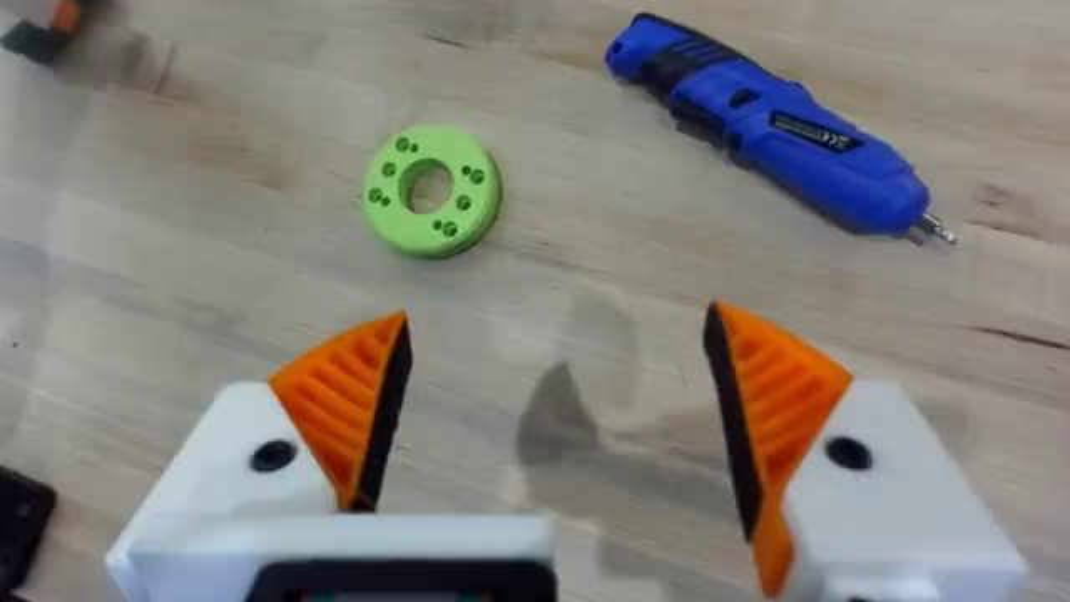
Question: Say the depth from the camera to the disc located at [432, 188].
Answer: 41.7 cm

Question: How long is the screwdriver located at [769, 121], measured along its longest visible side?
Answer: 23.6 cm

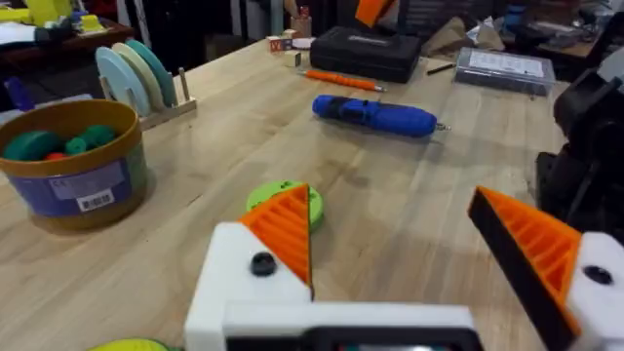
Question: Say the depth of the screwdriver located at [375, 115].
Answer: 58.0 cm

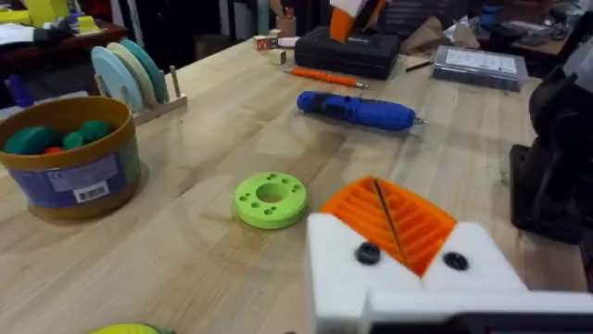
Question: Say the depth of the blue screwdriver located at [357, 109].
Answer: 58.0 cm

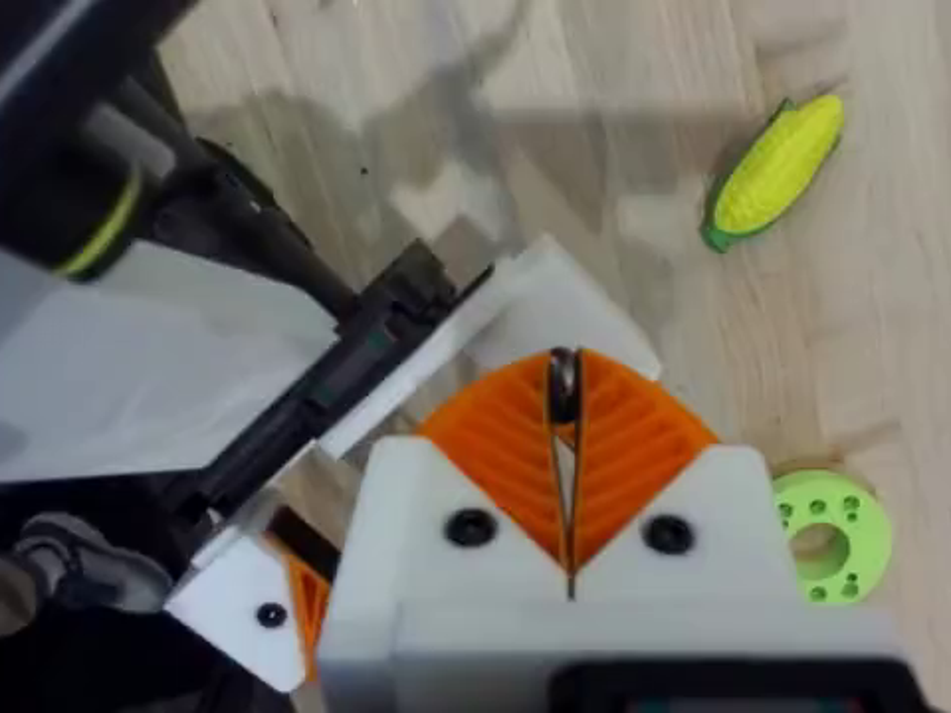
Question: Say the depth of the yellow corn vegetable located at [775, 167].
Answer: 35.3 cm

